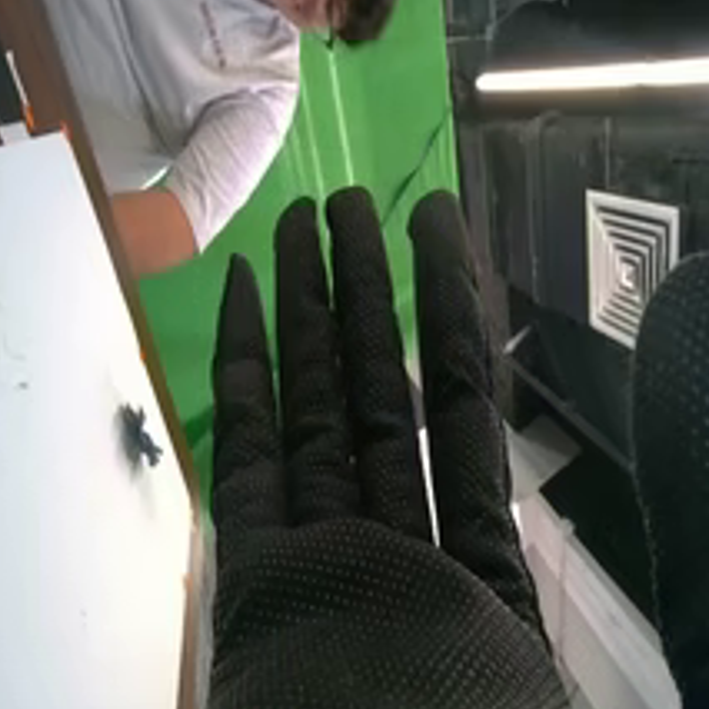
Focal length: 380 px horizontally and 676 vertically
Q1. Could you estimate how much farther the spot at pixel (520, 244) is from the camera than the spot at pixel (78, 357)?
A1. ~206.1 cm

Q2. How far into the scene is the flower located at (141, 437), counting from the camera?
A2. ~35.6 cm

Q3. Roughly how far is the spot at pixel (607, 411) from the spot at pixel (78, 357) in the actual scene?
A3. ~257.5 cm

Q4. Work out how far the spot at pixel (121, 684) is from the camera's viewpoint.
A4. ~26.2 cm

